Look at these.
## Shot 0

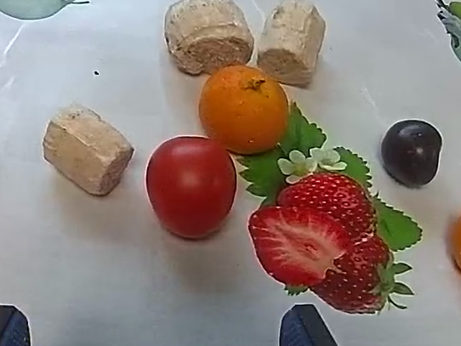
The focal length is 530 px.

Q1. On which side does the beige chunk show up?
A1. Left

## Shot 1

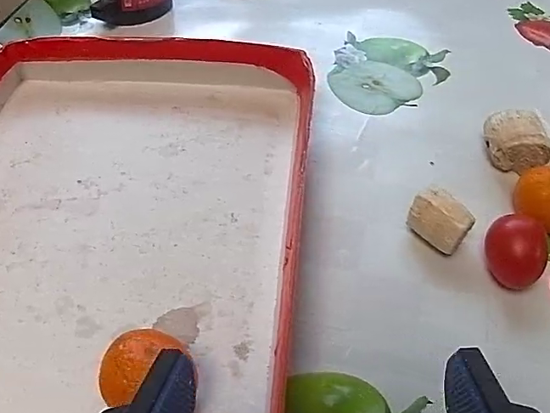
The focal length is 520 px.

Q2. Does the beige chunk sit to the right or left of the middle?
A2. Right

